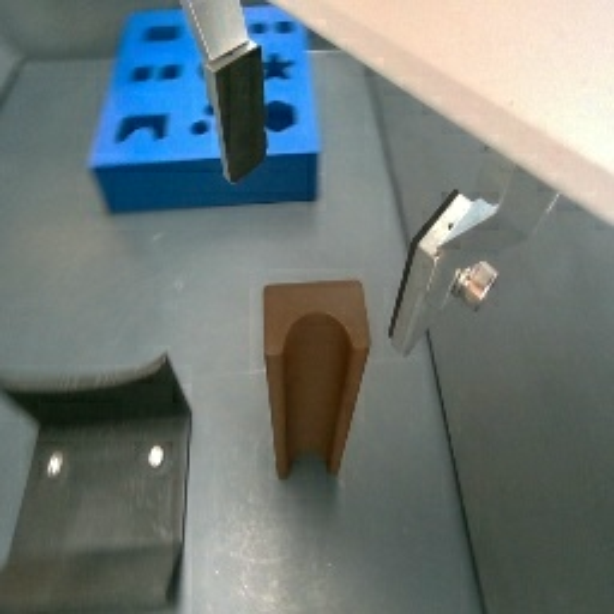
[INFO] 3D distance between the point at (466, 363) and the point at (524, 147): 254 millimetres
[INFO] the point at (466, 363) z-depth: 299 millimetres
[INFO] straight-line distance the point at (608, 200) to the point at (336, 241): 328 millimetres
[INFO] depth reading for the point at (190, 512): 276 millimetres
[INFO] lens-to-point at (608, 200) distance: 63 millimetres
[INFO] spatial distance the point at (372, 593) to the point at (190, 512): 137 millimetres
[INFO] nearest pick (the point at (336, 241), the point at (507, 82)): the point at (507, 82)
